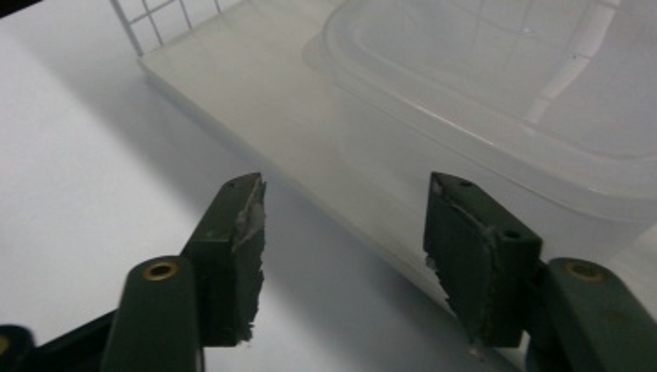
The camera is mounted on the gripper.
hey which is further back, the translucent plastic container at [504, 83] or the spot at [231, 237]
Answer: The translucent plastic container at [504, 83] is more distant.
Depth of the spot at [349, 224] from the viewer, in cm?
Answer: I'd estimate 16.8 centimetres.
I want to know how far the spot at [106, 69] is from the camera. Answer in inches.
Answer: Somewhere near 10.3 inches.
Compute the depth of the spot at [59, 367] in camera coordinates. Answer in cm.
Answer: Roughly 6.0 centimetres.
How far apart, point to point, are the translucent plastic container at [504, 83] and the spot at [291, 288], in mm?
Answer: Straight line: 163 millimetres.
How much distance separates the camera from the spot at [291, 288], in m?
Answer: Looks like 0.165 metres.
